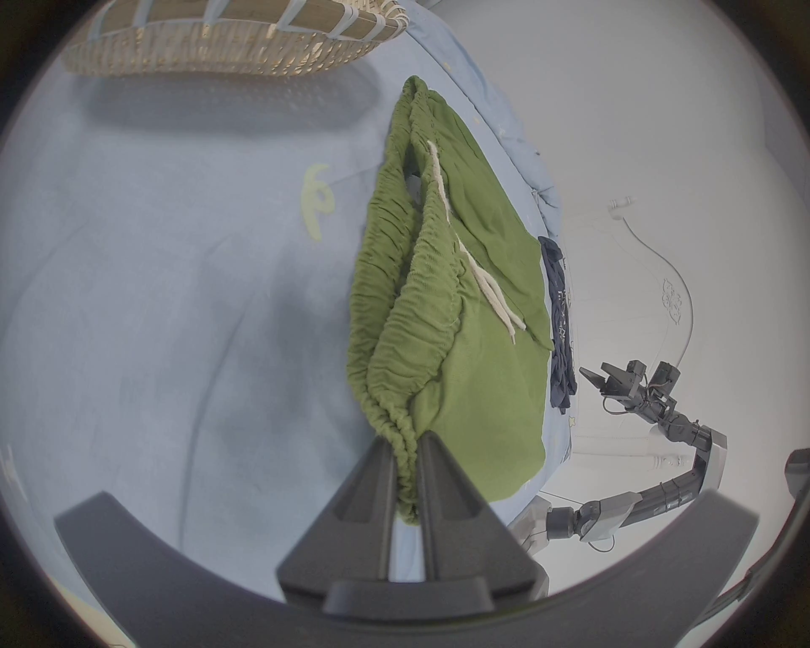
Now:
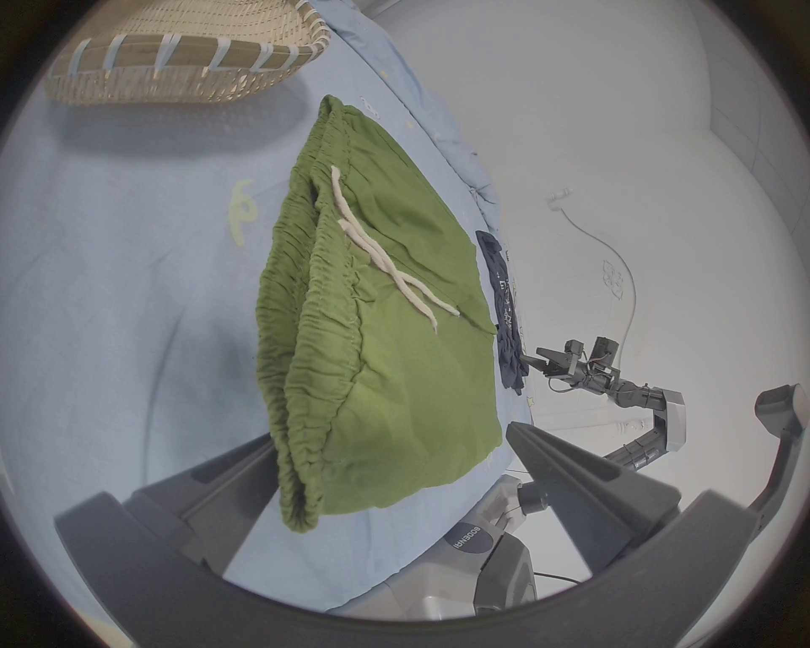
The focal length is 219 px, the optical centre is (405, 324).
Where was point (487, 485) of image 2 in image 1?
[523, 505]
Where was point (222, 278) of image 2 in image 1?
[294, 278]
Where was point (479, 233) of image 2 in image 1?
[541, 239]
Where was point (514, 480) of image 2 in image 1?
[545, 503]
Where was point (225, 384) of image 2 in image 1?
[290, 402]
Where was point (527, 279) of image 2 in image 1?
[583, 290]
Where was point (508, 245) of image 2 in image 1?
[565, 253]
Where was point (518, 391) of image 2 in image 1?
[562, 411]
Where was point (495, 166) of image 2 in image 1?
[555, 167]
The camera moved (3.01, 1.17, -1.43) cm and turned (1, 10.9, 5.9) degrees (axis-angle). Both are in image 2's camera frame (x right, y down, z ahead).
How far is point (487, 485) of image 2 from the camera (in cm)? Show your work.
In image 1: (523, 505)
Lens distortion: too large to triangulate
Estimated depth ≈ 35.9 cm
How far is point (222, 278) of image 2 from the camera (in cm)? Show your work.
In image 1: (294, 278)
Lens distortion: too large to triangulate
Estimated depth ≈ 10.0 cm
